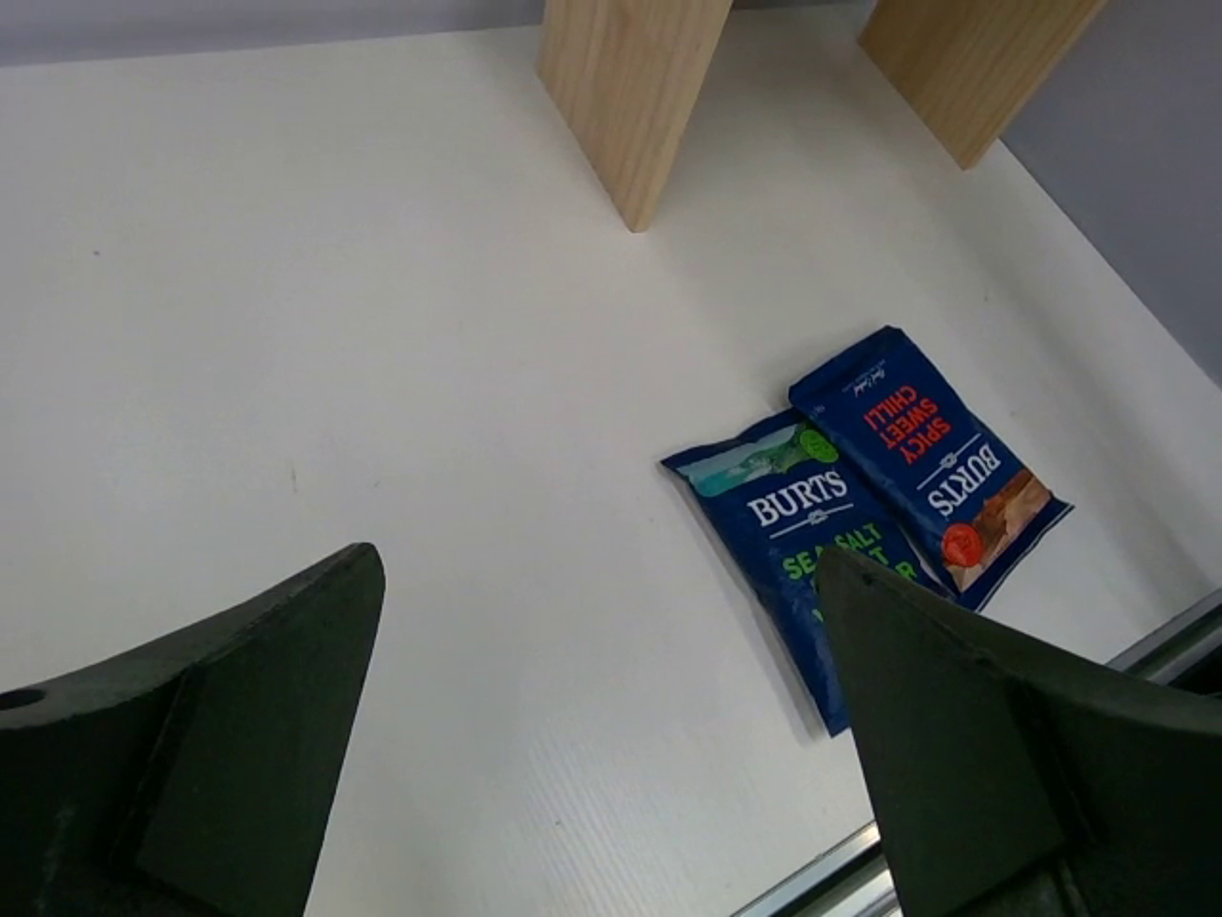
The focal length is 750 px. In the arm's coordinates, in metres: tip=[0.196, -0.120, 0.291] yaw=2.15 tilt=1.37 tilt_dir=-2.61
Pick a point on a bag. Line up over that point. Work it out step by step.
Bag: at (974, 507)
Spot straight below the gripper: (486, 754)
Error right in the image ≈ 0.318 m
Error up in the image ≈ 0.171 m
Image right, in the arm's axes = (cos(yaw), sin(yaw)) = (cos(2.15), sin(2.15)) = (-0.547, 0.837)
Image up, in the arm's axes = (-sin(yaw), cos(yaw)) = (-0.837, -0.547)
Move = error right * image right + error up * image up = 0.318 * (-0.547, 0.837) + 0.171 * (-0.837, -0.547) = (-0.317, 0.173) m
Target = tip + move = (0.196, -0.120) + (-0.317, 0.173) = (-0.121, 0.053) m
Distance to move = sqrt((-0.317)^2 + 0.173^2) = 0.361 m
Lined up before moving (within 0.02 m)? 0.361 >= 0.02, so no
